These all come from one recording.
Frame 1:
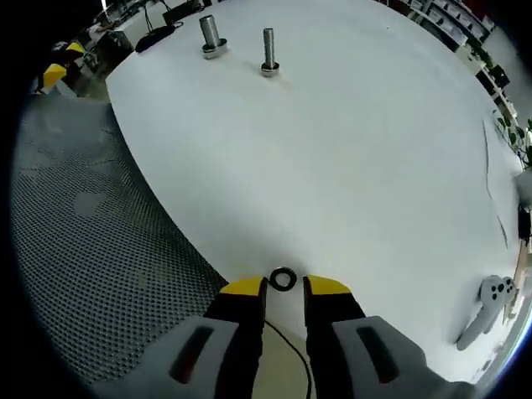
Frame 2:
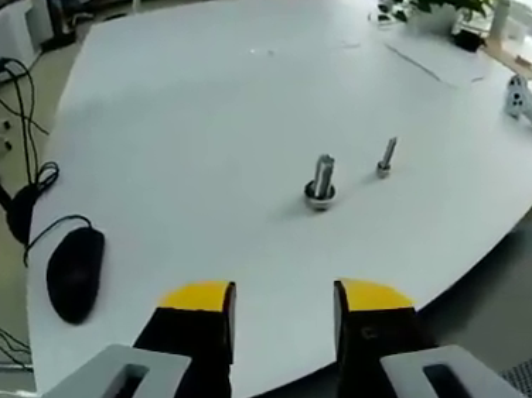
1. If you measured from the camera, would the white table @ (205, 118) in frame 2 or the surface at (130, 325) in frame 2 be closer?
the surface at (130, 325) in frame 2
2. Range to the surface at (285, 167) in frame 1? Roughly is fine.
5 inches
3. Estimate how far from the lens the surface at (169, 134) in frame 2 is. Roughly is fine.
17 inches
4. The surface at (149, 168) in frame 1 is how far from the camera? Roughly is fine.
6 inches
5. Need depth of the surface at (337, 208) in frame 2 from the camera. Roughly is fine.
14 inches
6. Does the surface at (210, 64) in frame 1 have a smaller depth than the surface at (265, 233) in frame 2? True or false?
true
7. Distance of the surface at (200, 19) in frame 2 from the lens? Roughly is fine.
32 inches
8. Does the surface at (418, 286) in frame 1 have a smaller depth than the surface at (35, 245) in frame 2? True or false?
true
